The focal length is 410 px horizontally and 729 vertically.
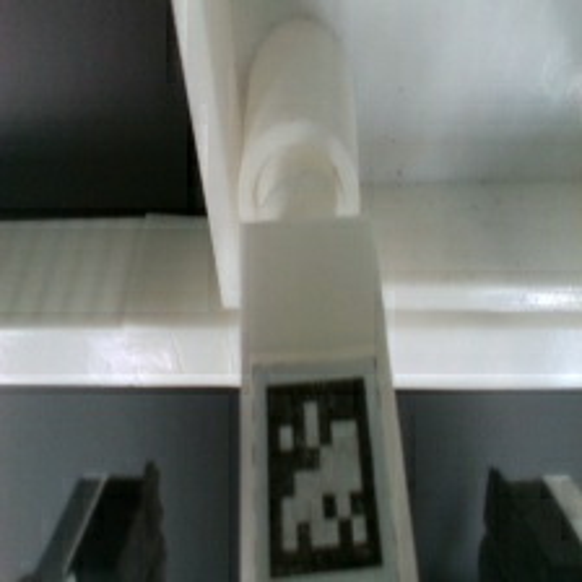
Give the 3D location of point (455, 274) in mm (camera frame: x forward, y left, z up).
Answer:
(129, -50, 2)

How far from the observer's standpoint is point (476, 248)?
0.132 m

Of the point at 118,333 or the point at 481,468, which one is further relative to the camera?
the point at 481,468

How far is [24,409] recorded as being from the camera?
0.226 meters

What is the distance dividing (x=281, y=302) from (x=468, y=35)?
0.254ft

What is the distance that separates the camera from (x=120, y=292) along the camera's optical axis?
0.475 ft

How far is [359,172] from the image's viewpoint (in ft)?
0.462

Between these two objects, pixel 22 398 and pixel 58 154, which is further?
pixel 22 398

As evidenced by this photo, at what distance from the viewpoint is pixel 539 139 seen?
0.433 ft

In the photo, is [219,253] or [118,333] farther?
[118,333]

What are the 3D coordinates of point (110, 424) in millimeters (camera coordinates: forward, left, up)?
(231, 104, -44)

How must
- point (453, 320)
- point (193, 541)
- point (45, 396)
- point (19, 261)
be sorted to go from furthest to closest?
point (193, 541) → point (45, 396) → point (19, 261) → point (453, 320)

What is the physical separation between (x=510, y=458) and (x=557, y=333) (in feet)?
0.385

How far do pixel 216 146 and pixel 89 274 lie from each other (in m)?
0.073

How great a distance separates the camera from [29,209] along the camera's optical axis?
6.23 inches

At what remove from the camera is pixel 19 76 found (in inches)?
5.19

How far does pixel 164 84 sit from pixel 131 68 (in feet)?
0.034

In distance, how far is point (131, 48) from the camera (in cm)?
12.6

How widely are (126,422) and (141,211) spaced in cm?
9.9

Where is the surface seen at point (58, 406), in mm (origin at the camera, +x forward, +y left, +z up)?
(224, 129, -37)

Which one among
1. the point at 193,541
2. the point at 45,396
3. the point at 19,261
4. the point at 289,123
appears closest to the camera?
the point at 289,123

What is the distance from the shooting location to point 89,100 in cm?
13.5

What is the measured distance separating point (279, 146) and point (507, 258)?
3.02 inches
